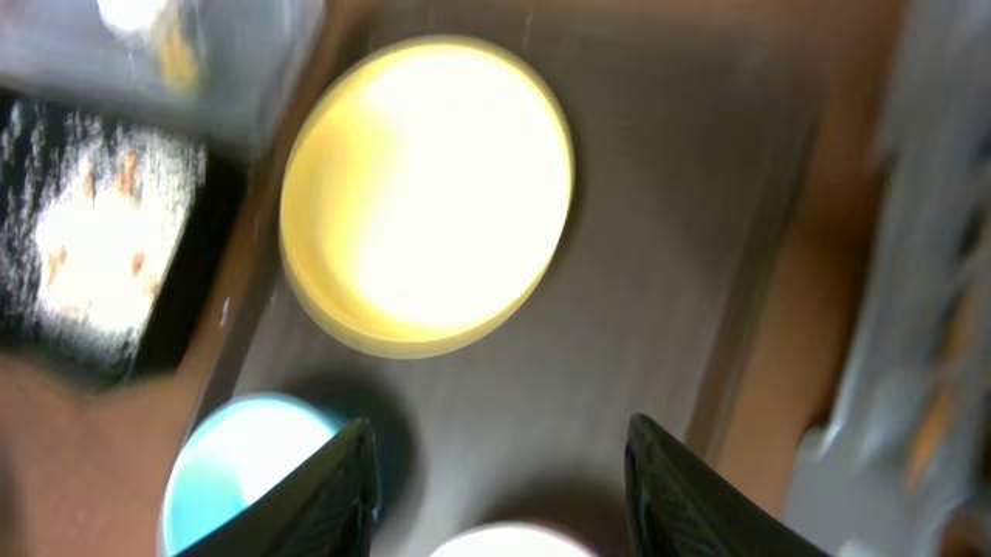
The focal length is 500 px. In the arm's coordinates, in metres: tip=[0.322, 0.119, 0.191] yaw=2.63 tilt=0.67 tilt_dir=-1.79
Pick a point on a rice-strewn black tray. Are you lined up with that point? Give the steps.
Rice-strewn black tray: at (121, 198)
Where the gripper would land if lowered vertically: (570, 410)
Gap right in the image: about -0.332 m
Gap up in the image: about 0.150 m
Image right, in the arm's axes = (cos(yaw), sin(yaw)) = (cos(2.63), sin(2.63)) = (-0.872, 0.490)
Image up, in the arm's axes = (-sin(yaw), cos(yaw)) = (-0.490, -0.872)
Move = gap right * image right + gap up * image up = -0.332 * (-0.872, 0.490) + 0.150 * (-0.490, -0.872) = (0.216, -0.293) m
Target = tip + move = (0.322, 0.119) + (0.216, -0.293) = (0.538, -0.174) m
Distance to move = sqrt(0.216^2 + (-0.293)^2) = 0.364 m
Lined up (within 0.02 m)? 0.364 >= 0.02, so no
